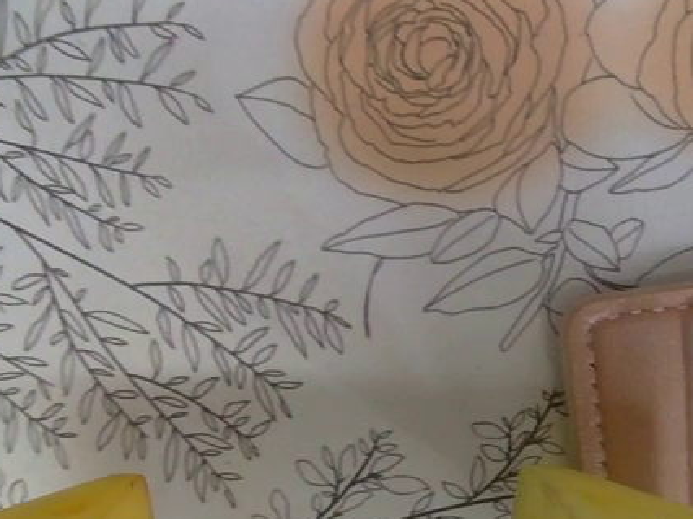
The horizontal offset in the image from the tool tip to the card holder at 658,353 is 4.6 centimeters to the right.
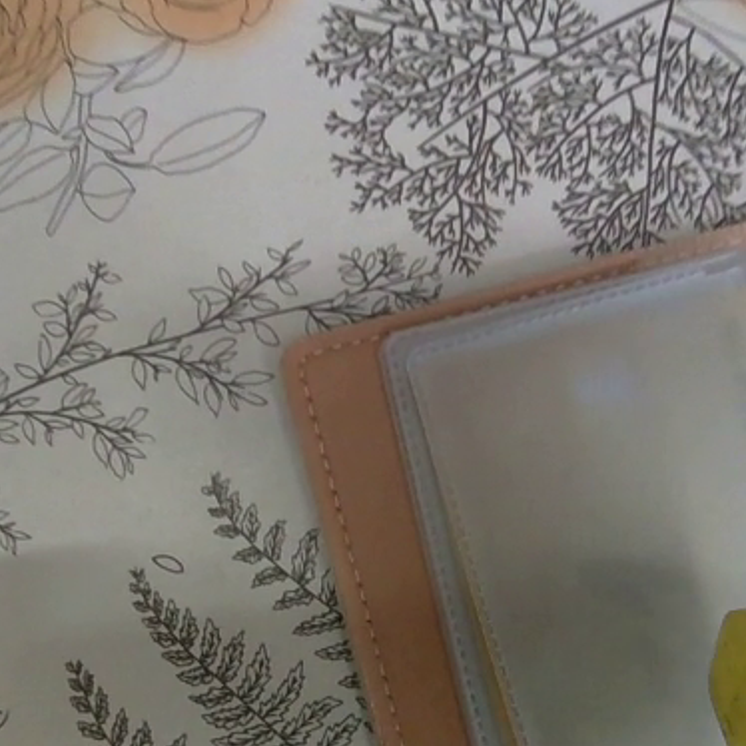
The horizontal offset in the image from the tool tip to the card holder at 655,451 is 5.4 centimeters to the right.
